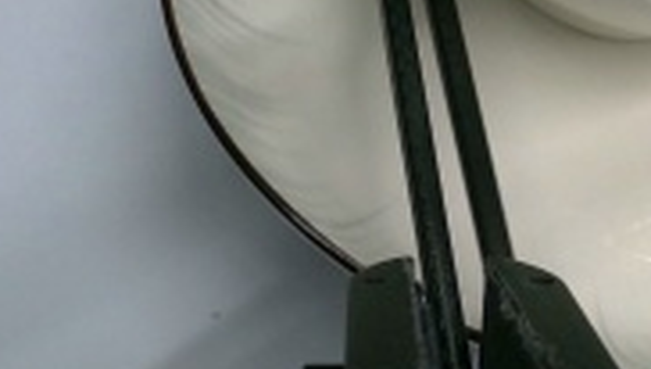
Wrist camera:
Given the point at (x=169, y=309) and the point at (x=384, y=324), return the one farther from the camera.
A) the point at (x=384, y=324)
B) the point at (x=169, y=309)
Answer: B) the point at (x=169, y=309)
Looking at this photo, what's the depth of the point at (x=73, y=91)?
A) 10.5 cm
B) 17.5 cm
Answer: B) 17.5 cm
Say the depth of the point at (x=280, y=281).
A) 26.1 cm
B) 15.3 cm
C) 44.4 cm
D) 75.5 cm
Answer: B) 15.3 cm
Determine whether the point at (x=148, y=73) is located at a distance greater than 9 cm from the camera.
A) No
B) Yes
Answer: B) Yes
